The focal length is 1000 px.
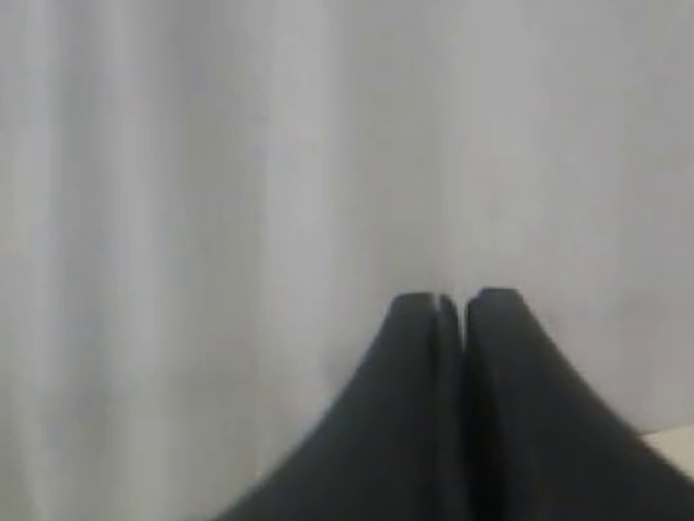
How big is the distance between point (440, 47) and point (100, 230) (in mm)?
258

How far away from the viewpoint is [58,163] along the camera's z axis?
2.095 ft

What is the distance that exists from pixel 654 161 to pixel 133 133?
408 mm

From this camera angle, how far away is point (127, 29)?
624 mm

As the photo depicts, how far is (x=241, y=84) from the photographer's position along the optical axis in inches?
25.93

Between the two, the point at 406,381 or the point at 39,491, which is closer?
the point at 406,381

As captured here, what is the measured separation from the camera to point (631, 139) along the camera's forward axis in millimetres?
776

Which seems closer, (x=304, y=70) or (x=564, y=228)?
(x=304, y=70)

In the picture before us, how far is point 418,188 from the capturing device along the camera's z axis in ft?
2.391

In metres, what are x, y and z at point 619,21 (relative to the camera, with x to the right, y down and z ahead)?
(0.207, -0.181, 0.735)

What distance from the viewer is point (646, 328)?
0.844 meters

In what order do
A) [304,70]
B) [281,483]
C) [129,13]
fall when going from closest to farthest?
[281,483]
[129,13]
[304,70]

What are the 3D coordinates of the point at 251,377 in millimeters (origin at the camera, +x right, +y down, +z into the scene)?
(-66, 81, 731)

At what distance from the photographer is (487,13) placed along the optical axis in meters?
0.699

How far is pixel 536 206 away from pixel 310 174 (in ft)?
0.615

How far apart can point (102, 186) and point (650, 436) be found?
507 millimetres

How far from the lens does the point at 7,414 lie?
667 mm

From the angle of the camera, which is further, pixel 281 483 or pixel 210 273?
pixel 210 273

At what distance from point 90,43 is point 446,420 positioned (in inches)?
22.54

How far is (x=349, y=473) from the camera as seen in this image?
7.9 centimetres

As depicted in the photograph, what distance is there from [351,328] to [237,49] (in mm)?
224

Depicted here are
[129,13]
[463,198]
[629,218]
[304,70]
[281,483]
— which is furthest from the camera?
[629,218]

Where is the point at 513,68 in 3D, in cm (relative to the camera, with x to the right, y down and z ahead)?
(12.2, -14.1, 72.0)
